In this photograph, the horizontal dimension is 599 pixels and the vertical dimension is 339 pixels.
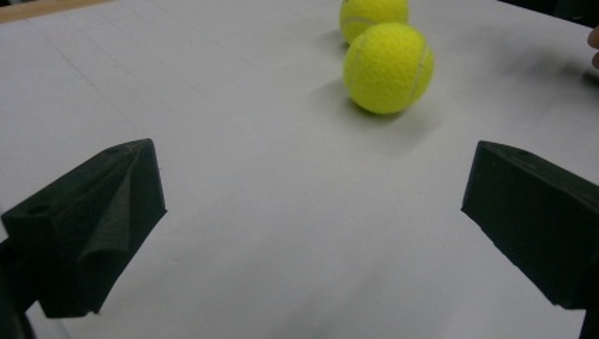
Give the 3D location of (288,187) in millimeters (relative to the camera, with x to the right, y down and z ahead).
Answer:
(-7, 11, 197)

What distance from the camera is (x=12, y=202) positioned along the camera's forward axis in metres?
0.173

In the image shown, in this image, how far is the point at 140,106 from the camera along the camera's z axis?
238 millimetres

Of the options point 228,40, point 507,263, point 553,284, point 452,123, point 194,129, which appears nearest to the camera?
point 553,284

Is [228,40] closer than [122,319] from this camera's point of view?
No

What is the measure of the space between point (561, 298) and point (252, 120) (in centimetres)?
20.6

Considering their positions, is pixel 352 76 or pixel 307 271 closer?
pixel 307 271

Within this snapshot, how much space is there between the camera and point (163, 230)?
0.554 ft

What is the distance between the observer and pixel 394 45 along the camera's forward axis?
21.1 centimetres

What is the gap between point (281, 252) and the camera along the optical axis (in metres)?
0.167

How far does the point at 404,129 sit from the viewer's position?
0.246 m

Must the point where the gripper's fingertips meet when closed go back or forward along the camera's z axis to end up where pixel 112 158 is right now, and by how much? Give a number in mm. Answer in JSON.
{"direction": "back", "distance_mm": 36}

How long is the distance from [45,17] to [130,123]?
8.45 inches

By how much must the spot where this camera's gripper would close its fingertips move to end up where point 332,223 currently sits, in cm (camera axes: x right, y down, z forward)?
(1.5, 3.7, 7.3)

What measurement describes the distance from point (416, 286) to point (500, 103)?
0.213 meters

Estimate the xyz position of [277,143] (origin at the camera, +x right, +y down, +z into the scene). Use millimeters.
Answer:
(-16, -19, 223)

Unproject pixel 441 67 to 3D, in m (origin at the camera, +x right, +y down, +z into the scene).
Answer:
(0.149, -0.108, 0.320)

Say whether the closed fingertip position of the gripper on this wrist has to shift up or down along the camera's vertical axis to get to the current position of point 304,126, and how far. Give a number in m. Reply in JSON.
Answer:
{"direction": "up", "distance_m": 0.029}

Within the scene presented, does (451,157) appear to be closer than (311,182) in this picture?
No

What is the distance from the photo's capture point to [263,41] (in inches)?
12.75

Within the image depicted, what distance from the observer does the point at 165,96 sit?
0.249m

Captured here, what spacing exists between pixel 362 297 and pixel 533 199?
0.104 meters

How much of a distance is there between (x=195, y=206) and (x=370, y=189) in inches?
4.34

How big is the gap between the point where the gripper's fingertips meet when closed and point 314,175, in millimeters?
98

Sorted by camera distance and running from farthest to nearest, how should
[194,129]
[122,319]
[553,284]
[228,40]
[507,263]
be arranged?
[228,40], [194,129], [507,263], [122,319], [553,284]

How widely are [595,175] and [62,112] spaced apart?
39.9 centimetres

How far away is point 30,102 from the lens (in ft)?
0.758
